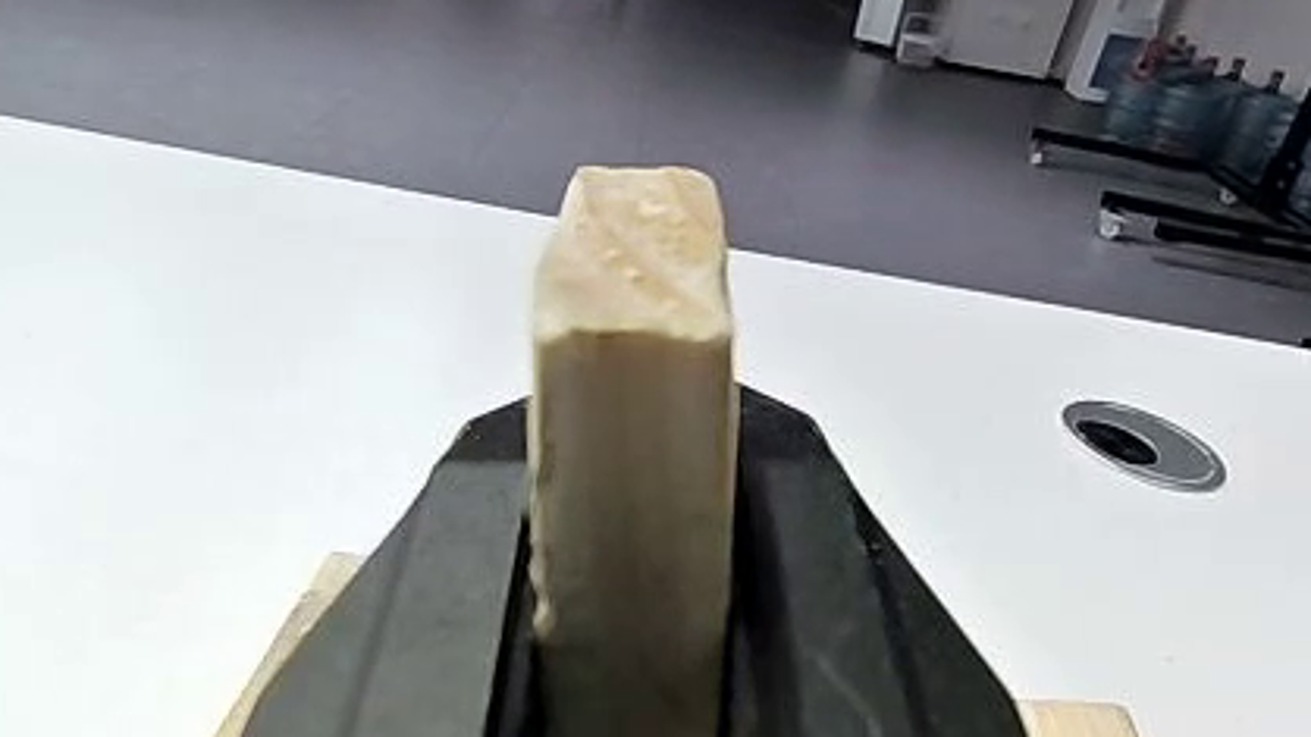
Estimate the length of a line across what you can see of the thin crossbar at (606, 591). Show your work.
True span ~ 1.3 cm
Edge pixels: (531, 591), (729, 591)
Span in the image = 729 - 531 = 198 px
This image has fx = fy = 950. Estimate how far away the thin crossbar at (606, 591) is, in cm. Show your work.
Depth = focal length * true span / span in the image = 950 * 1.3 / 198 = 6.2 cm
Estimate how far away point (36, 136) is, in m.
0.443
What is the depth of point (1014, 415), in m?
0.371
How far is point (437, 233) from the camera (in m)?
0.429
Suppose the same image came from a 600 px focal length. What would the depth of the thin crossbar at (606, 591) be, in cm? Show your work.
Depth = focal length * true span / span in the image = 600 * 1.3 / 198 = 3.9 cm
